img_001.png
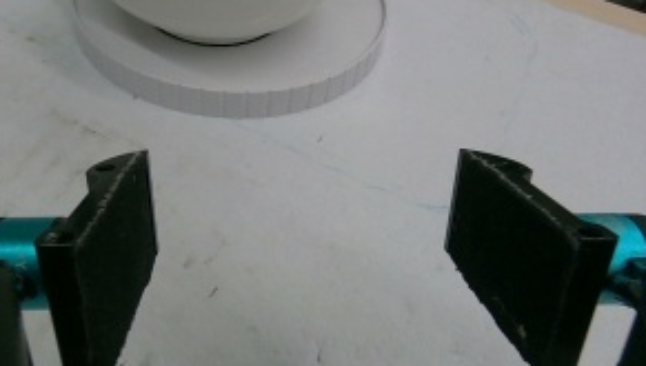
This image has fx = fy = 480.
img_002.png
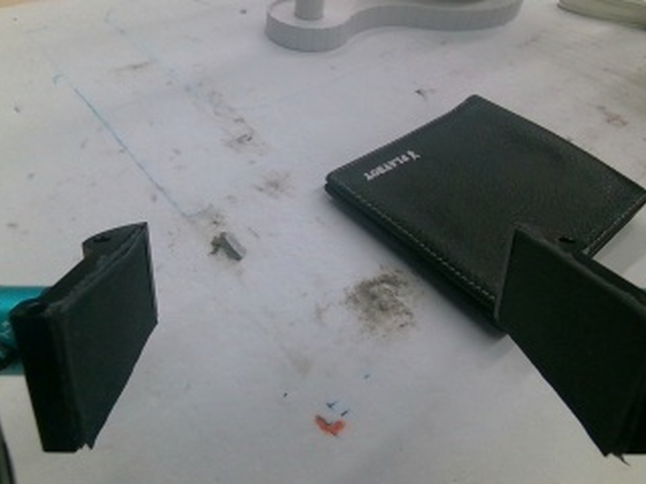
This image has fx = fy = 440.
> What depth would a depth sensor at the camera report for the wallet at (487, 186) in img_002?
20.1 cm.
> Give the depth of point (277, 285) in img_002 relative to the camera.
17.0 cm.
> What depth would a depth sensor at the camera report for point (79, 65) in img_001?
22.1 cm.
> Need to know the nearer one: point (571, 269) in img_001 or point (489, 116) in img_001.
Point (571, 269) in img_001.
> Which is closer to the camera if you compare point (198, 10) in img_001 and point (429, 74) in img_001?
Point (198, 10) in img_001.
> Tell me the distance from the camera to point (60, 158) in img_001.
18.4 cm.
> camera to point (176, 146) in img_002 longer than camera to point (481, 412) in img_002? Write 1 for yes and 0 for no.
1
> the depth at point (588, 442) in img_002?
14.6 cm.
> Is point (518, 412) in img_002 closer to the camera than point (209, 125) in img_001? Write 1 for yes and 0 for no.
1
